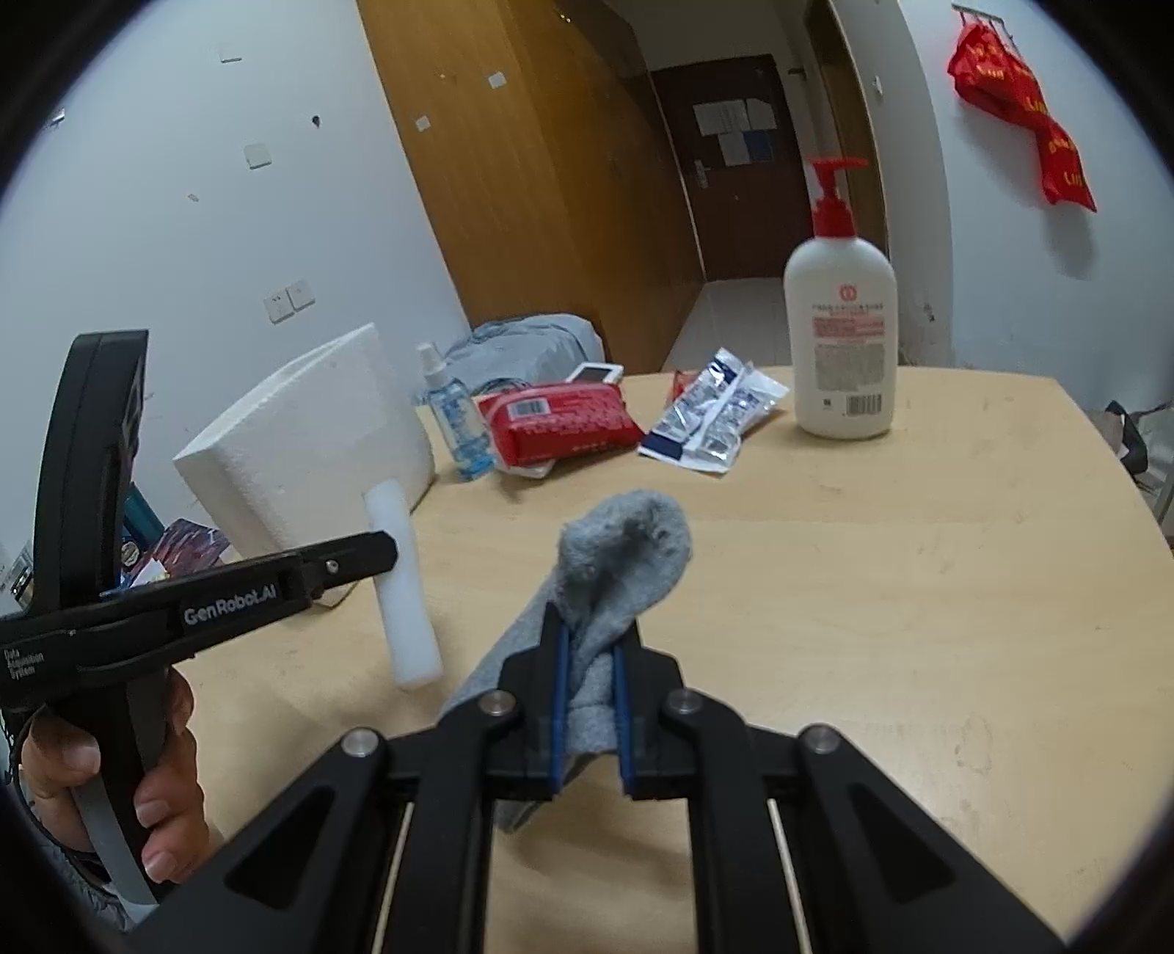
Q1. Pulled directly away from the camera, would the grey sock seen at (621, 558) lead the way ahead of the large white foam block seen at (283, 472)?
A1. no

Q2. If I tell someone to run a cable straight from the camera to one object, which needs less cable, the large white foam block seen at (283, 472) or the grey sock seen at (621, 558)?
A2. the grey sock

Q3. If a sheet were pulled sideways across the picture so it covered the red wipes pack before the large white foam block seen at (283, 472), which side would it come from, right or left?
A3. right

Q4. Counting objects from the left edge of the photo, would the grey sock seen at (621, 558) be counted before the large white foam block seen at (283, 472)?
A4. no

